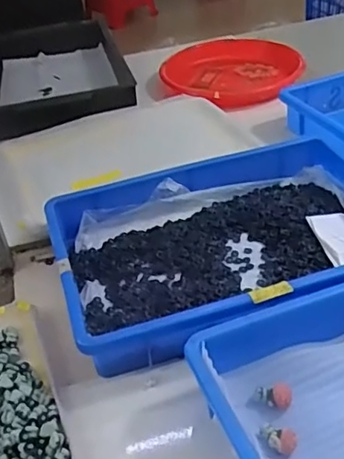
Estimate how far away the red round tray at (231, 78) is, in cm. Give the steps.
Edges: (159, 72), (304, 72)
Actual span ~ 27.0 cm
Span in the image = 304 - 159 = 145 px
Focal length ~ 560 px
Depth = focal length * actual span / span in the image = 560 * 27.0 / 145 = 104.3 cm
